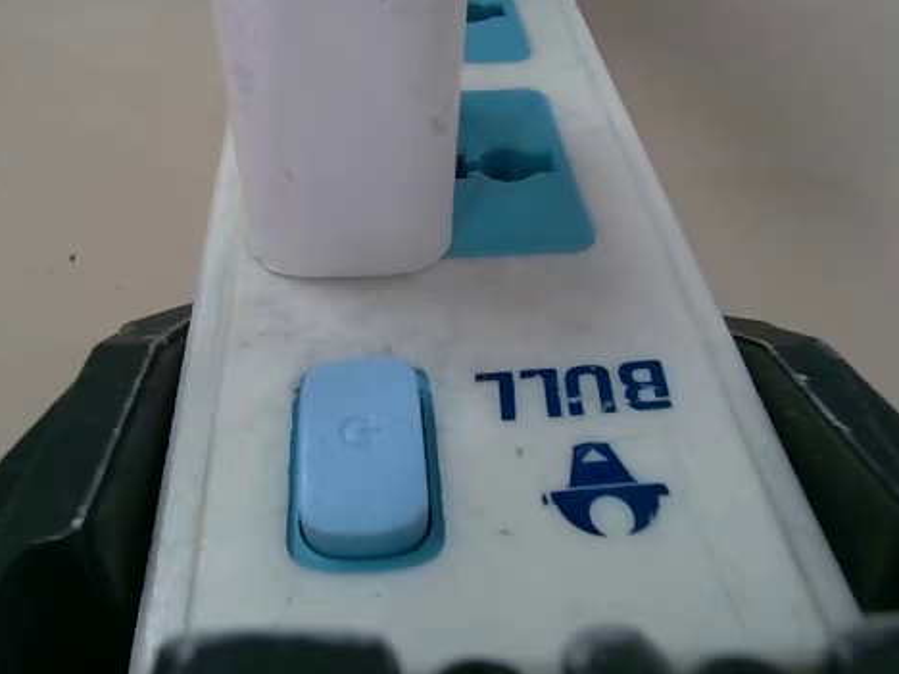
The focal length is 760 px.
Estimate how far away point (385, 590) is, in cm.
6.0
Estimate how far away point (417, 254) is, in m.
0.08
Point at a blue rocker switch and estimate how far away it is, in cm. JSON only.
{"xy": [358, 457], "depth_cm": 6.5}
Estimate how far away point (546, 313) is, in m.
0.08
